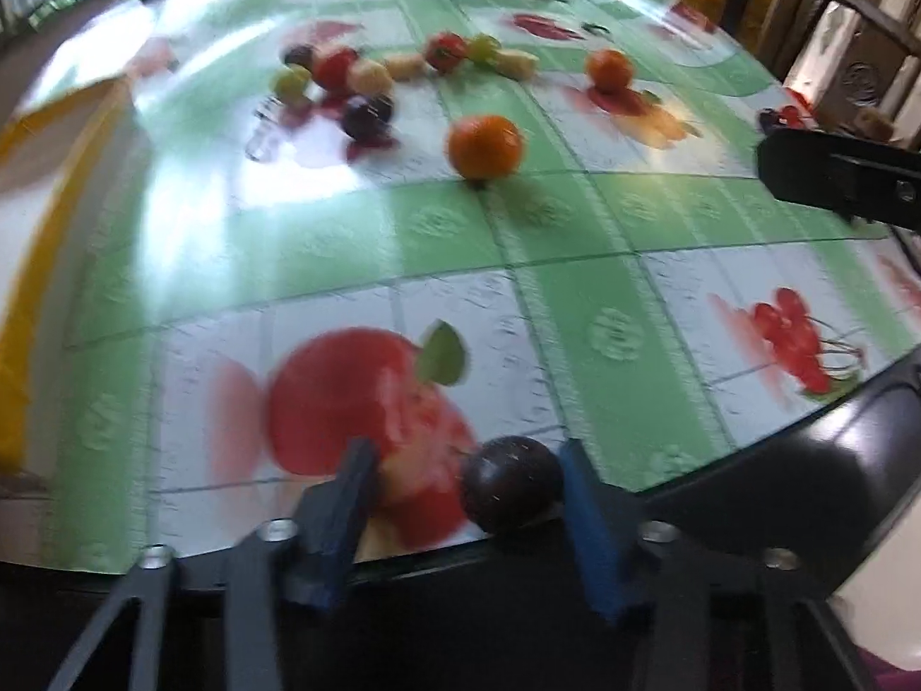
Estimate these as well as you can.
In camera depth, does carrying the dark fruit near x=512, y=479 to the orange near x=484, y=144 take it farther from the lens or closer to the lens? farther
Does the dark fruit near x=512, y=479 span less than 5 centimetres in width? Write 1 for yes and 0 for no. 1
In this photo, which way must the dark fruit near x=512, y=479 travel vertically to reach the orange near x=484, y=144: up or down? up
